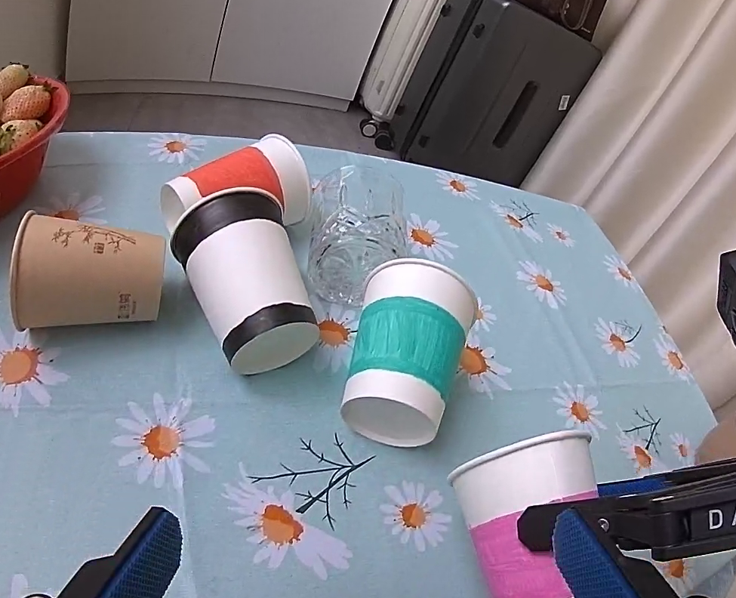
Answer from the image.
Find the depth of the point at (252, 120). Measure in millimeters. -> 1365 millimeters
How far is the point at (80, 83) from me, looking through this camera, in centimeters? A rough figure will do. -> 122 centimeters
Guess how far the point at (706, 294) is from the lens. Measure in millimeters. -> 839 millimeters
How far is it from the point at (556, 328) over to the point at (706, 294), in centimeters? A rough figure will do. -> 72 centimeters
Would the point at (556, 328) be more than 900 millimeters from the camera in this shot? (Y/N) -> N
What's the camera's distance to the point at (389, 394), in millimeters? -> 226 millimeters
